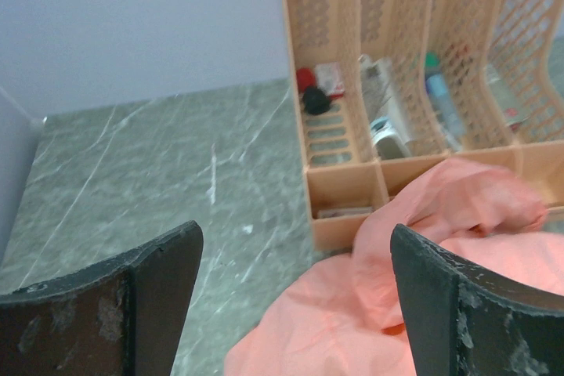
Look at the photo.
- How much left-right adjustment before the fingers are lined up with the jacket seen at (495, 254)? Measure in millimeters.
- right by 163 mm
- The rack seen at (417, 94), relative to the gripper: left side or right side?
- right
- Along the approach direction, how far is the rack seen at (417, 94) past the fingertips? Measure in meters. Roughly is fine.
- around 0.30 m
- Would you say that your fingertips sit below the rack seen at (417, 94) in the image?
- yes
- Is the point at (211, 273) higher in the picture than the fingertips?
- no
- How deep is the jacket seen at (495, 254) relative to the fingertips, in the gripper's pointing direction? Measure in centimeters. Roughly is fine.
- around 6 cm
